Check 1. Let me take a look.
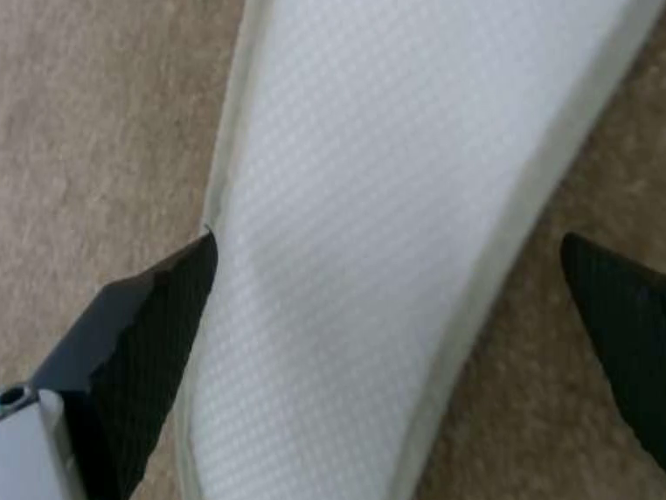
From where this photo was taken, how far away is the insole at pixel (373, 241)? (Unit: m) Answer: 0.15 metres
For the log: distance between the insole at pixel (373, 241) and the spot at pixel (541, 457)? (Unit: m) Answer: 0.07 metres
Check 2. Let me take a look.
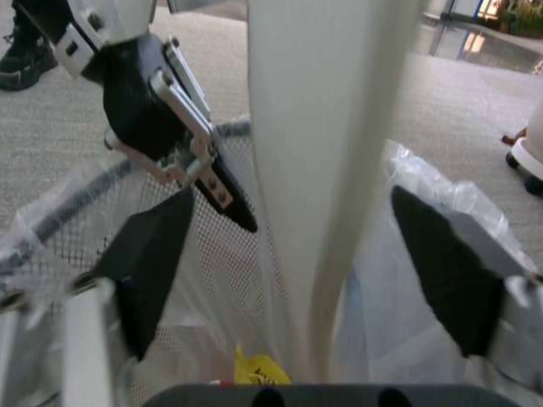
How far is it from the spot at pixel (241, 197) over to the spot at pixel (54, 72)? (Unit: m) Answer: 1.24 metres
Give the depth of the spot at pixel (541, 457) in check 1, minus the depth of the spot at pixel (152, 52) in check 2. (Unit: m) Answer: -0.02 metres
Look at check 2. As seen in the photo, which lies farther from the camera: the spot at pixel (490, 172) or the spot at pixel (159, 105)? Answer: the spot at pixel (490, 172)
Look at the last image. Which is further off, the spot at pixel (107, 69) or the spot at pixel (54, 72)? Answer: the spot at pixel (54, 72)
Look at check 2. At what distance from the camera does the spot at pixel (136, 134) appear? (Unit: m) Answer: 0.13 metres
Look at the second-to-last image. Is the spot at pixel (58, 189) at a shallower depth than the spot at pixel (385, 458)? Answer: no
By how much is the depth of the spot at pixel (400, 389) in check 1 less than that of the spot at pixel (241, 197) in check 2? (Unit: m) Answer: 0.04 metres
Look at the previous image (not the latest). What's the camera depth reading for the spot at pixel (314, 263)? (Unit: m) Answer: 0.16 metres
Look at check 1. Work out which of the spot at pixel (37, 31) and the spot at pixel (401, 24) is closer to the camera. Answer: the spot at pixel (401, 24)
